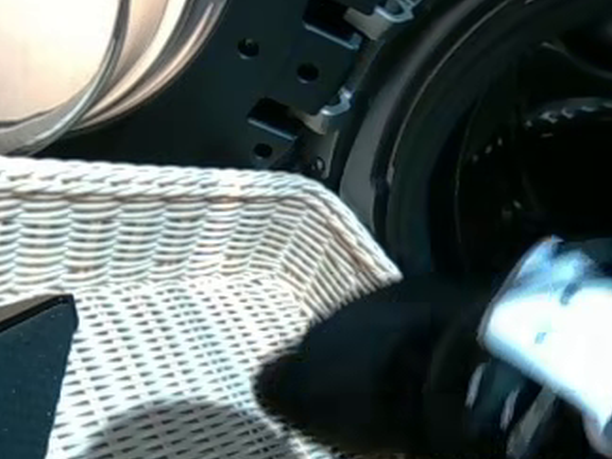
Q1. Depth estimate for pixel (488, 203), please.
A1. 0.528 m

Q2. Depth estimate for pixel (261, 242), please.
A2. 0.452 m

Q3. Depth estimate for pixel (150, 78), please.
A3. 0.376 m

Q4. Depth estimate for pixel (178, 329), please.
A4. 0.391 m

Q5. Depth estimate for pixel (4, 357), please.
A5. 0.086 m

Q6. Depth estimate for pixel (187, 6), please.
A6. 0.346 m

